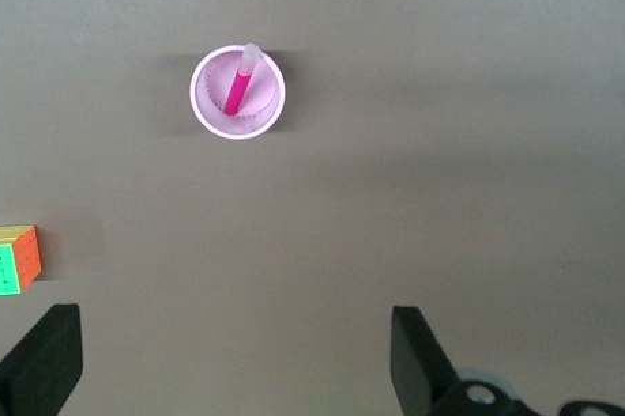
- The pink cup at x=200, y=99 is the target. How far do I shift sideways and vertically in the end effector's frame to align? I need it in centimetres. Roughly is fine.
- 6cm to the left; 7cm up.
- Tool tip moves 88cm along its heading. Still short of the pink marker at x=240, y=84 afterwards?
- No.
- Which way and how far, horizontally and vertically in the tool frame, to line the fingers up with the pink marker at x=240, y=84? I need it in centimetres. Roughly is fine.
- 2cm to the left; 8cm up.
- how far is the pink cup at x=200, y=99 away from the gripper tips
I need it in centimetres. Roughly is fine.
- 38cm.
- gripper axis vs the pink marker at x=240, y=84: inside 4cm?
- No.
